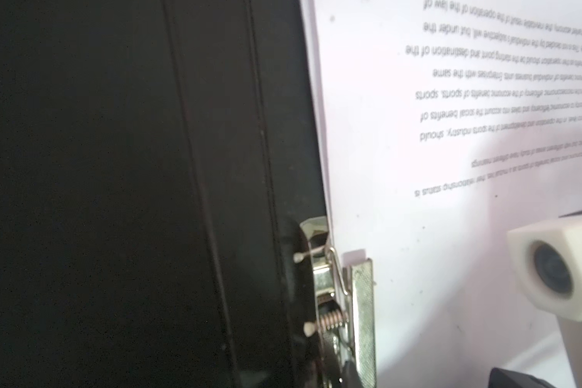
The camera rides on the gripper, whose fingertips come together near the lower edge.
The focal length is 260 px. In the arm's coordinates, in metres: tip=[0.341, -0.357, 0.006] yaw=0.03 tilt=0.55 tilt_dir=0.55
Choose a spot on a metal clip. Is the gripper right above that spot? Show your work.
Metal clip: at (360, 310)
Spot straight below the gripper: (324, 378)
Error right in the picture: about 0.009 m
Error up in the picture: about 0.027 m
Picture right, in the arm's axes = (cos(yaw), sin(yaw)) = (cos(0.03), sin(0.03)) = (1.000, 0.030)
Picture up, in the arm's axes = (-sin(yaw), cos(yaw)) = (-0.030, 1.000)
Move = error right * picture right + error up * picture up = 0.009 * (1.000, 0.030) + 0.027 * (-0.030, 1.000) = (0.008, 0.027) m
Goal = tip + move = (0.341, -0.357) + (0.008, 0.027) = (0.349, -0.330) m
Distance to move = sqrt(0.008^2 + 0.027^2) = 0.028 m
Lined up (within 0.02 m)? 0.028 >= 0.02, so no
